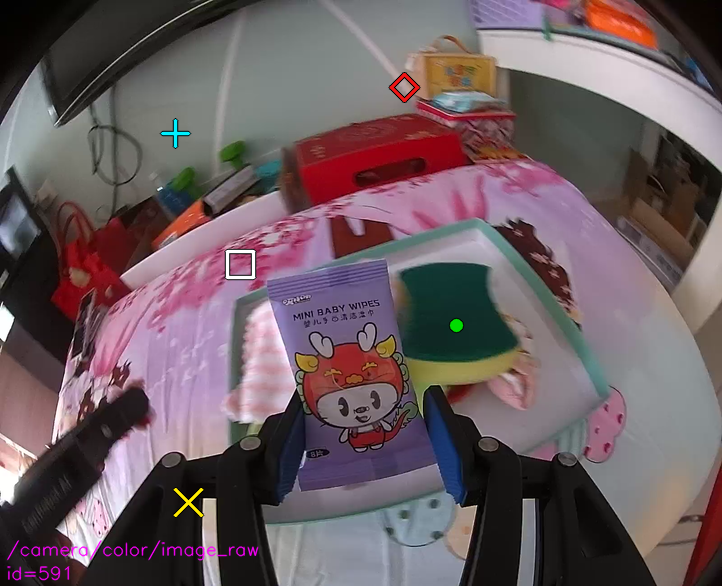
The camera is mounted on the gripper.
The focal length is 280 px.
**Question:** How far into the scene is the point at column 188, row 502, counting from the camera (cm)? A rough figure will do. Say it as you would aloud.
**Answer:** five centimetres

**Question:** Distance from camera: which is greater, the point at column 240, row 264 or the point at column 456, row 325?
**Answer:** the point at column 240, row 264

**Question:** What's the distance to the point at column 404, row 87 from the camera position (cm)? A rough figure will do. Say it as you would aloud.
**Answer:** fifty-four centimetres

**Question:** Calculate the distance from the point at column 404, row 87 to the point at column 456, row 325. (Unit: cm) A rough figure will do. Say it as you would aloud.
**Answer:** seventy-two centimetres

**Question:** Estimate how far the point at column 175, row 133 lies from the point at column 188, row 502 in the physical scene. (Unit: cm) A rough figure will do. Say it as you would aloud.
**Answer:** eighty-one centimetres

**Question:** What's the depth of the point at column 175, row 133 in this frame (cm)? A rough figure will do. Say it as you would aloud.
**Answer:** forty-seven centimetres

